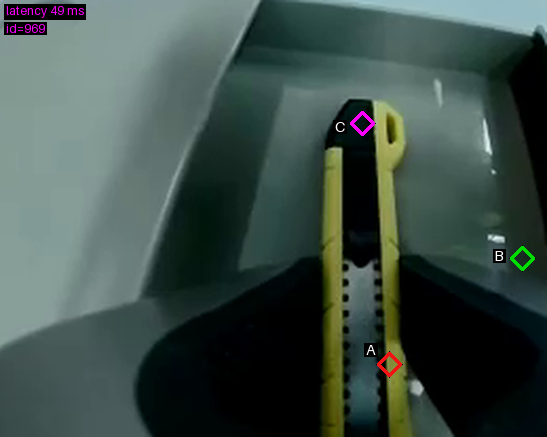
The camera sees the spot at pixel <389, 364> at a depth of 0.10 meters.
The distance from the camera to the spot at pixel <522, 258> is 0.11 meters.
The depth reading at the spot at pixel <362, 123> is 0.12 meters.
